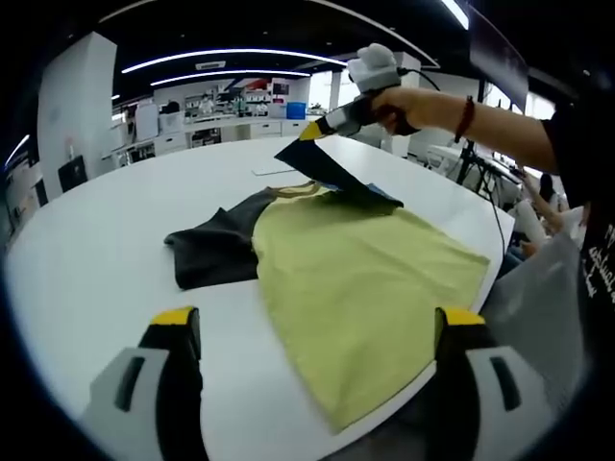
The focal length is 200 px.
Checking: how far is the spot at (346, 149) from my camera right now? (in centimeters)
90.9 centimeters

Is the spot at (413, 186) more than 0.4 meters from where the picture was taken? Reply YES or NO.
YES

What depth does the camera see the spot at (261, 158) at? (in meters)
0.698 meters

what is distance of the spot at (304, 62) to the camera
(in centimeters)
471.6 centimeters

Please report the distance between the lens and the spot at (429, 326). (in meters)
0.192 meters

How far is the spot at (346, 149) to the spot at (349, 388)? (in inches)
36.8 inches

